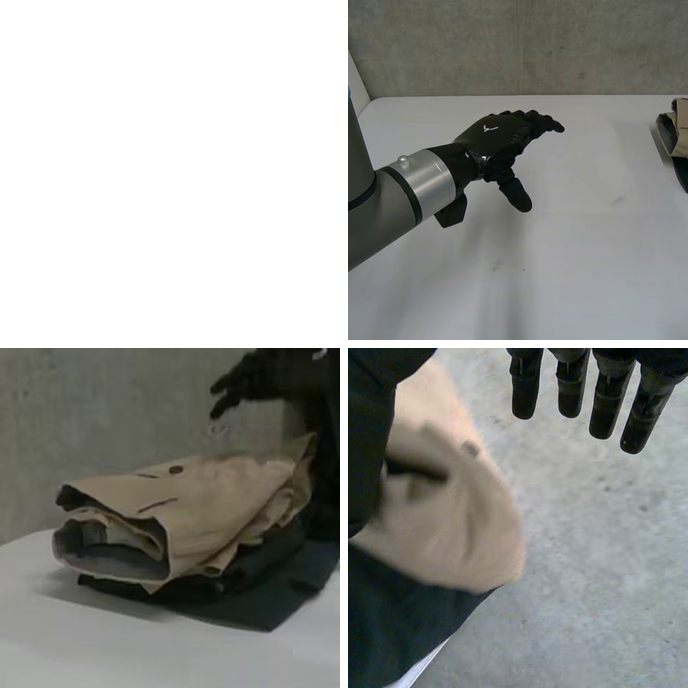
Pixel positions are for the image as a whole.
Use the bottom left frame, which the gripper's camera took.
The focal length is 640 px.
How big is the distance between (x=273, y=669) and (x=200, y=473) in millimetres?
243

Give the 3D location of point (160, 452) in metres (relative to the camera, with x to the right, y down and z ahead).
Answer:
(-0.023, -0.127, 1.284)

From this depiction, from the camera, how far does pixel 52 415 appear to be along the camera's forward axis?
39.91 inches

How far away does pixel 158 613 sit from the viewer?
618 millimetres

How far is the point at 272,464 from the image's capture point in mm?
680

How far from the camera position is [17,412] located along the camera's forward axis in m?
0.95

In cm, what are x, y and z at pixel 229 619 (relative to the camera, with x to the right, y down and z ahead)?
(5.3, 9.2, 58.4)

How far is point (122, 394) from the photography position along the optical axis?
3.826ft

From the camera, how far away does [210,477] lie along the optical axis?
666 millimetres

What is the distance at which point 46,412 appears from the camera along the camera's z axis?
39.32 inches

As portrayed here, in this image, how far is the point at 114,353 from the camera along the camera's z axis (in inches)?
44.91

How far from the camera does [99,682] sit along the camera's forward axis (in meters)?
0.49

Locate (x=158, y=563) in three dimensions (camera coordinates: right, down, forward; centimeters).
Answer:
(-1.2, 4.5, 62.4)
